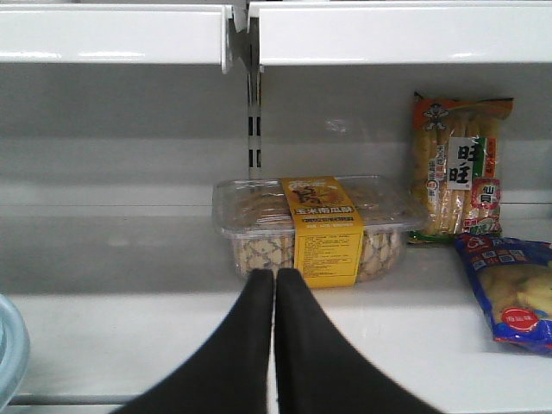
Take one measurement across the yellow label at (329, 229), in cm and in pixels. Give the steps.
Actual span: about 7.2 cm
Edge pixels: (295, 235), (363, 225)
Span in the image = sqrt((363 - 295)^2 + (235 - 225)^2) = 69 px
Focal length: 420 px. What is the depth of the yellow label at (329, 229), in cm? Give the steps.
Depth = focal length * actual span / span in the image = 420 * 7.2 / 69 = 43.8 cm
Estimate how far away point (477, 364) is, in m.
0.388
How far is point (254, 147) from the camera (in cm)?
63.7
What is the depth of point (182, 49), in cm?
24.0
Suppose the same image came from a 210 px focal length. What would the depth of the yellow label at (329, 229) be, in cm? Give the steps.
Depth = focal length * actual span / span in the image = 210 * 7.2 / 69 = 21.9 cm
